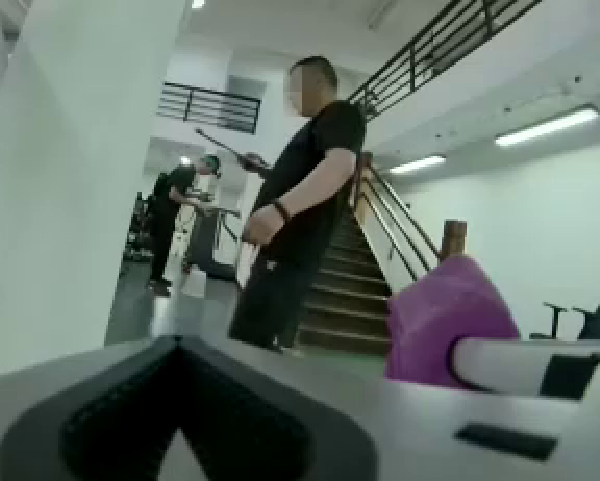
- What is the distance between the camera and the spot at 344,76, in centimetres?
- Approximately 579.3 centimetres
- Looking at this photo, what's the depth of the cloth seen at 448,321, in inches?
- Approximately 7.9 inches
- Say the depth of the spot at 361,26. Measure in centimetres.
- Approximately 555.5 centimetres
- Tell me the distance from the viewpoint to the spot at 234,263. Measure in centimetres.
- Approximately 426.7 centimetres
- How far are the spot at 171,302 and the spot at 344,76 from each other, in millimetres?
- Approximately 5270 millimetres
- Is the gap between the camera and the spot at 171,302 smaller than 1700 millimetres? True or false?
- False
